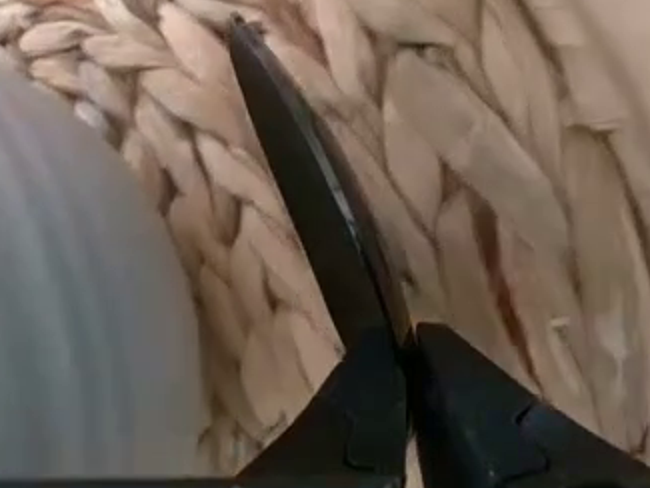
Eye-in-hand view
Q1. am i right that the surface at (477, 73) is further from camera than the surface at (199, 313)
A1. no

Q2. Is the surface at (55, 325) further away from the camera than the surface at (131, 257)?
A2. no

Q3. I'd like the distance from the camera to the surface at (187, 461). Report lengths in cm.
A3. 12.5 centimetres

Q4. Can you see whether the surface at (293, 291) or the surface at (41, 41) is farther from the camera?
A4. the surface at (41, 41)

